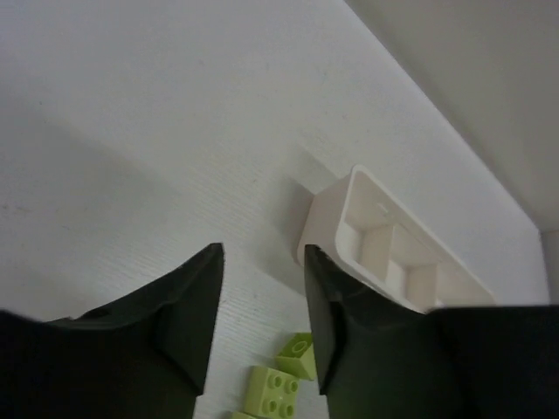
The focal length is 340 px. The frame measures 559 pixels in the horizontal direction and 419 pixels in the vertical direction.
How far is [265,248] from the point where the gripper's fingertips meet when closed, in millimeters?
146

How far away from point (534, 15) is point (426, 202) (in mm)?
299

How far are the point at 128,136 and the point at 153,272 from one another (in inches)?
3.89

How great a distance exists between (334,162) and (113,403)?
34.8 centimetres

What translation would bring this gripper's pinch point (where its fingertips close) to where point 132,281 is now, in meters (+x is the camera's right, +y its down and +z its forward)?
(-0.091, 0.027, 0.071)

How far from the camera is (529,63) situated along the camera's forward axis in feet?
1.740

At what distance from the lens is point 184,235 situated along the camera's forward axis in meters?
0.251

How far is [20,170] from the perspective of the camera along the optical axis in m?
0.198

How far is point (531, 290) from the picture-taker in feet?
2.245

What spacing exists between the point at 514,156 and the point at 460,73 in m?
0.235

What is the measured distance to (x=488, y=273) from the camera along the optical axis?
1.879 feet

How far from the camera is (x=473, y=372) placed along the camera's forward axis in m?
0.033

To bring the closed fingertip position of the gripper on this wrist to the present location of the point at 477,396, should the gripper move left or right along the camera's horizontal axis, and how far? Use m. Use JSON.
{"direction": "right", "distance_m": 0.025}

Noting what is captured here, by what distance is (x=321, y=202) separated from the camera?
321 mm

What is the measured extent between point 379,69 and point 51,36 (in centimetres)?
42.9

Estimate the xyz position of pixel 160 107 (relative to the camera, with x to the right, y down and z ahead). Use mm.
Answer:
(-95, -83, 265)

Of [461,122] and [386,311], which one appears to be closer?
[386,311]

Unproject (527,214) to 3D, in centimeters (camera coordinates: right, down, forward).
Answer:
(58.4, 0.0, 80.4)

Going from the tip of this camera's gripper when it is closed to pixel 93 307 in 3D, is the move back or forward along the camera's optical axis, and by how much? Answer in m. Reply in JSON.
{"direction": "forward", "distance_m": 0.053}

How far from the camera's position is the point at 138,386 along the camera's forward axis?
66 mm

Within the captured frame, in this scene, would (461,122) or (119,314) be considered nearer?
(119,314)

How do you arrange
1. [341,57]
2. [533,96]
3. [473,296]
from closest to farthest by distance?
[473,296] < [341,57] < [533,96]

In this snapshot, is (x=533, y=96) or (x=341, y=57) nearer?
(x=341, y=57)

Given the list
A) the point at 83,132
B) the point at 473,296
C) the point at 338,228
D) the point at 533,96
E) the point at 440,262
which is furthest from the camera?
the point at 533,96

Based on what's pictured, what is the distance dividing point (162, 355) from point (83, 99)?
0.710ft

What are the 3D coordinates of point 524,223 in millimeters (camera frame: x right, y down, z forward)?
(554, 21, 771)

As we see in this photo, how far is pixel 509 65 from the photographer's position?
0.542 m
